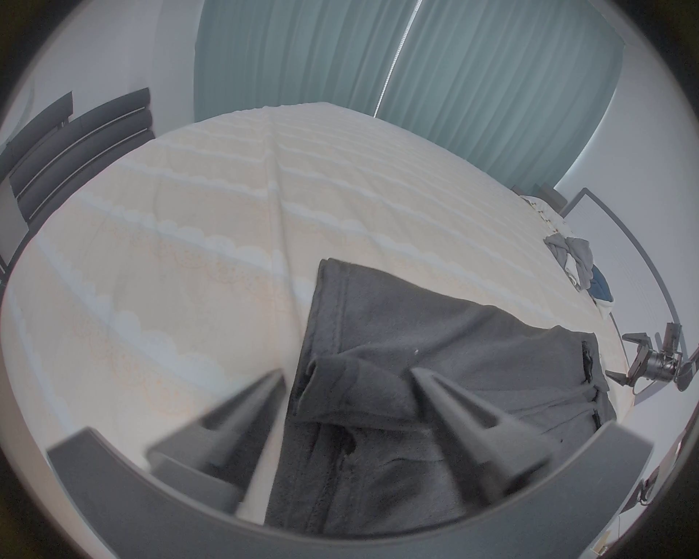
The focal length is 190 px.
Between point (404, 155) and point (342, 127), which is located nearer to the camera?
point (404, 155)

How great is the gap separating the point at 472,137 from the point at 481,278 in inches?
60.28

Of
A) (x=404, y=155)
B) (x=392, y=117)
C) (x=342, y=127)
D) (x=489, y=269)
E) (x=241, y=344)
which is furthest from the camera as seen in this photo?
(x=392, y=117)

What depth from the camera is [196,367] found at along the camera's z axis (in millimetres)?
73

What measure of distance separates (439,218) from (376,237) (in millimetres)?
130

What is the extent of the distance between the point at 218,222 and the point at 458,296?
22.1 cm

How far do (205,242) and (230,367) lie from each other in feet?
0.307

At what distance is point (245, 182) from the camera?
175 millimetres

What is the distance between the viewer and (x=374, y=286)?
14.1cm

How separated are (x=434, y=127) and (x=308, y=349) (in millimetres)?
1586

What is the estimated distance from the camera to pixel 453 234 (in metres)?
0.228

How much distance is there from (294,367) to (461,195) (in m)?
0.447

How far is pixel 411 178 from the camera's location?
30.7 centimetres

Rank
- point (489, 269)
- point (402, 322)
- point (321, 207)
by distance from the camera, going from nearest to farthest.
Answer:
1. point (402, 322)
2. point (321, 207)
3. point (489, 269)

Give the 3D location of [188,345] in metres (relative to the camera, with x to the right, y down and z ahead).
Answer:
(-0.085, 0.035, 0.078)

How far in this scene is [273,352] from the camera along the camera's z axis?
0.092 m

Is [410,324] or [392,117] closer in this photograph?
[410,324]

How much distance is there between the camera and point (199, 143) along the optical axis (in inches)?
8.33

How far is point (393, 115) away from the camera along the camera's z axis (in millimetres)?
1028

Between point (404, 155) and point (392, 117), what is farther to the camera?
point (392, 117)

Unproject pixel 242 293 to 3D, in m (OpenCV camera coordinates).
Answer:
(-0.064, 0.008, 0.105)

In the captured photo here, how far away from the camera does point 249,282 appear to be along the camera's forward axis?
111 millimetres

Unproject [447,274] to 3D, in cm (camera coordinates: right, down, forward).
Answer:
(9.7, -0.5, 17.3)
